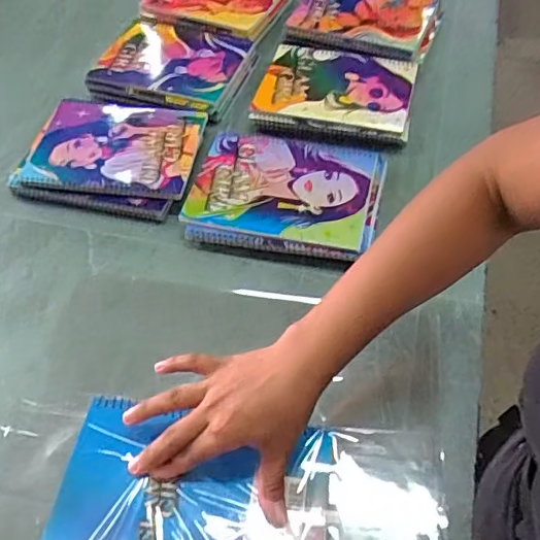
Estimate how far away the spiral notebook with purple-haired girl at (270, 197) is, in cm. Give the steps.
Endpoints: (192, 184), (379, 210)
Actual size ≈ 21.5 cm
Size in pixels = sqrt((379 - 192)^2 + (210 - 184)^2) = 189 px
Focal length ≈ 580 px
Distance from the camera = focal length * actual size / size in pixels = 580 * 21.5 / 189 = 66.0 cm
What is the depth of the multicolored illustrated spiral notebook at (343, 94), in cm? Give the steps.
Endpoints: (259, 84), (410, 105)
Actual size ≈ 20.3 cm
Size in pixels = sqrt((410 - 259)^2 + (105 - 84)^2) = 152 px
Distance from the camera = focal length * actual size / size in pixels = 580 * 20.3 / 152 = 77.5 cm
